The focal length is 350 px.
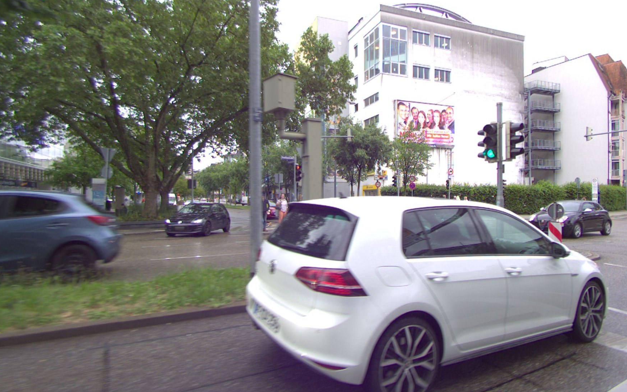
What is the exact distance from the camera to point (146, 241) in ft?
21.6

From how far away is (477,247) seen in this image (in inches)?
115

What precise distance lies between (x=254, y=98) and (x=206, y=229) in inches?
444

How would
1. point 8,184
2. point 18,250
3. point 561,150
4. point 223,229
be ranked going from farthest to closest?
point 561,150, point 8,184, point 223,229, point 18,250

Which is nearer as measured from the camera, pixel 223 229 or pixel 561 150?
pixel 223 229

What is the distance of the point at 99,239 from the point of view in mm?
6028

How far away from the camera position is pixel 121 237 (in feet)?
20.3

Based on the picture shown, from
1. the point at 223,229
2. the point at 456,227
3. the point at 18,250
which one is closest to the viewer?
the point at 456,227

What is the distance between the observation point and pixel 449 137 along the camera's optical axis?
160 feet

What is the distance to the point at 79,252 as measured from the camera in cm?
590

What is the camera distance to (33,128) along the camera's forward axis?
26.8 meters

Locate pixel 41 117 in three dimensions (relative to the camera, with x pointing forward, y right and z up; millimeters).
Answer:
(27523, -20784, 5752)

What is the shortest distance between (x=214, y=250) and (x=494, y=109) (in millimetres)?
7991

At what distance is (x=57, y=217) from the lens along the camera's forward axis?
585 cm

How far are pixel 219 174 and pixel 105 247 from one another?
175ft

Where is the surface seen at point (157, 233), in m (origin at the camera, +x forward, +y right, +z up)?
(15.23, -6.61, -1.54)

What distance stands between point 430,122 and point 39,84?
140ft

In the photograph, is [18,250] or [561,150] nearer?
[18,250]

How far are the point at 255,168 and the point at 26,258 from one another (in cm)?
379

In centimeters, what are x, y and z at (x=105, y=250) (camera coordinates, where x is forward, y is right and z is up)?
(617, -356, -89)

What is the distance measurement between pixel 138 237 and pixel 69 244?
100 cm

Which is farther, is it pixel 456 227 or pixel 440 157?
pixel 440 157

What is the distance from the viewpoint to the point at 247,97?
528 cm
